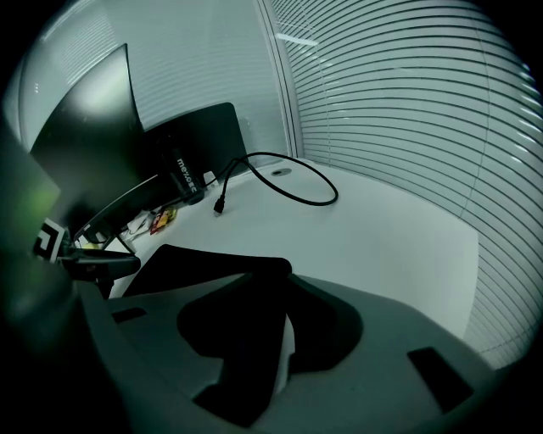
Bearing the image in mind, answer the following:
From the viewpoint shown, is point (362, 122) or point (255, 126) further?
point (255, 126)

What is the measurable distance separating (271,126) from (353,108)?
28.8 centimetres

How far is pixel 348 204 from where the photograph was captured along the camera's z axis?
20.0 cm

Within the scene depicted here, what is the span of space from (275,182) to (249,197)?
0.09 metres

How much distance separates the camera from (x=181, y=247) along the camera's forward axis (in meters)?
0.19

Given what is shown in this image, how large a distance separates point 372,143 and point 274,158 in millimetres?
345

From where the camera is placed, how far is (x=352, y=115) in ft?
0.80

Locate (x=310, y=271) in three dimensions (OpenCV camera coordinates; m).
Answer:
(0.040, 0.059, 0.126)

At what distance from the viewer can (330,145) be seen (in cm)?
36.1

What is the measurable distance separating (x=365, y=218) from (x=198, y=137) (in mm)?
430

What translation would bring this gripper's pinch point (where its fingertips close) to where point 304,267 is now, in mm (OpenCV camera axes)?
(42, 3, 25)

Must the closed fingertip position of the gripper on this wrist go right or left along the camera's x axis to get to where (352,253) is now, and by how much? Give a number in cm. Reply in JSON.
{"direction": "right", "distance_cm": 10.0}

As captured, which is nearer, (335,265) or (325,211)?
(335,265)

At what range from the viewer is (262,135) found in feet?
1.39

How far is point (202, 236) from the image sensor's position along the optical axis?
0.653 feet

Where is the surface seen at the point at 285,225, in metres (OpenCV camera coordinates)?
(0.020, 0.013, 0.189)

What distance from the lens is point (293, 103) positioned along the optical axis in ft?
1.28

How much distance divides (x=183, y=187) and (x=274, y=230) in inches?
10.17

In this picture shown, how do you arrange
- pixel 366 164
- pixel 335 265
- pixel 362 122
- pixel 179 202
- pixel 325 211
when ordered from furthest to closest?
1. pixel 179 202
2. pixel 366 164
3. pixel 362 122
4. pixel 325 211
5. pixel 335 265

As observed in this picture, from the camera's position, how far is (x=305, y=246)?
0.15 meters

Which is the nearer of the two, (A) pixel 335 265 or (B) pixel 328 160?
(A) pixel 335 265

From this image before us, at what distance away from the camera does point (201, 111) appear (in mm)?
264

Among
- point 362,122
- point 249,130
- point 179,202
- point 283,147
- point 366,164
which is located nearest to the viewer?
point 362,122

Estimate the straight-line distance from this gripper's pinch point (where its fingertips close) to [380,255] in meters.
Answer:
0.13

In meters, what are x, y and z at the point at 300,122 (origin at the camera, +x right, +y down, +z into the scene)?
(0.113, -0.368, 0.430)
